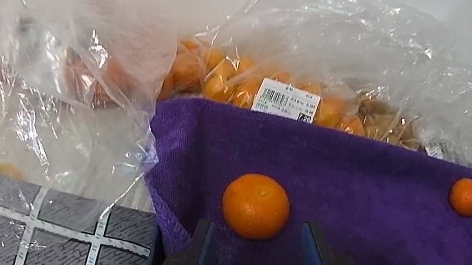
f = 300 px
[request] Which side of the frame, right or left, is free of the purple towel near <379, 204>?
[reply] left
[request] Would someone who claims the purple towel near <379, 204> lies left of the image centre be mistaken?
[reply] yes
